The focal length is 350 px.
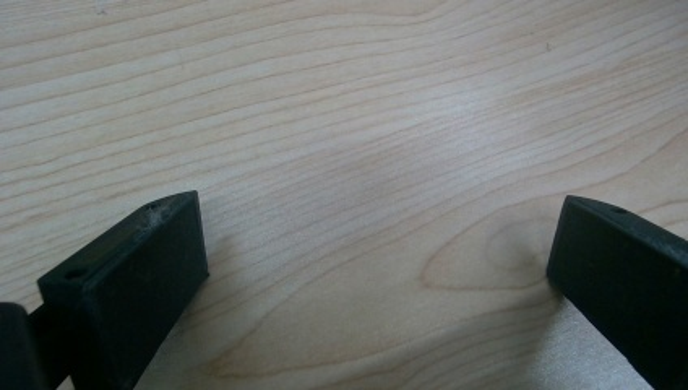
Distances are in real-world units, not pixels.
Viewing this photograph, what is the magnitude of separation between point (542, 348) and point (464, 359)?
2.0 cm

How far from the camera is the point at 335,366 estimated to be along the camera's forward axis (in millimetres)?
85

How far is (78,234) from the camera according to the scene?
3.86 inches

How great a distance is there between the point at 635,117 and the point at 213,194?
0.139 m

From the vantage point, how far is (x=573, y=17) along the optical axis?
0.137 m

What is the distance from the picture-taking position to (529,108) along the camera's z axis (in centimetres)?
11.8

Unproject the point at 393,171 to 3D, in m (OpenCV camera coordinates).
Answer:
(0.016, -0.007, 0.107)

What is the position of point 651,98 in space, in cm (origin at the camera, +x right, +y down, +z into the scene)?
(10.7, -3.3, 12.1)

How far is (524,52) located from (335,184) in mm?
88

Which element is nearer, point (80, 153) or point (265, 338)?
point (265, 338)

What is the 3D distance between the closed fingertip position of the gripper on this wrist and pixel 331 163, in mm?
22

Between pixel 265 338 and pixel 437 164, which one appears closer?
pixel 265 338

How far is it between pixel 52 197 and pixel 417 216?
107 mm

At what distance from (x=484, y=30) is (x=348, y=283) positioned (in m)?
0.109

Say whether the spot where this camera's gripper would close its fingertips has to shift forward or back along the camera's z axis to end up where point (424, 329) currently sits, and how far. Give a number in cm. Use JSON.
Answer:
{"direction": "back", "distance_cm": 2.4}

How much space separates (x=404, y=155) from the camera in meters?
0.110

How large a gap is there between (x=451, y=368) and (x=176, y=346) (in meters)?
0.068

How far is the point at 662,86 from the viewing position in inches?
4.83

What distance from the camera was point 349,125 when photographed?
114mm

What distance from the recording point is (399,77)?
0.403 feet

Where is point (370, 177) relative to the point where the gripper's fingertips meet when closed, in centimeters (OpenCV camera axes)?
(-0.2, -1.2, -0.6)

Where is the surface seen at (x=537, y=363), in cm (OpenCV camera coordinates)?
(4.8, 4.1, 8.5)

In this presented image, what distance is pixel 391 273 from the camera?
0.094 meters

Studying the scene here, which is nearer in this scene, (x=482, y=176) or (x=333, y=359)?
(x=333, y=359)

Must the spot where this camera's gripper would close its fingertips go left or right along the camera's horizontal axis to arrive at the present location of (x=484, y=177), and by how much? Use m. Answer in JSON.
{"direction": "right", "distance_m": 0.033}
